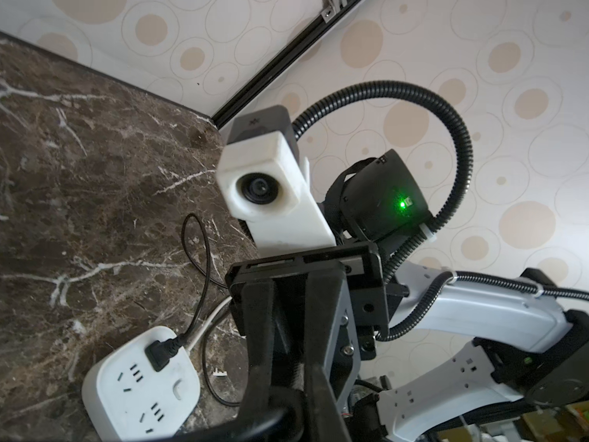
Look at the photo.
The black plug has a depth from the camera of 0.28 m.
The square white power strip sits 0.23 m from the gripper's fingertips.
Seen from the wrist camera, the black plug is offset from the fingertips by 0.13 m left.
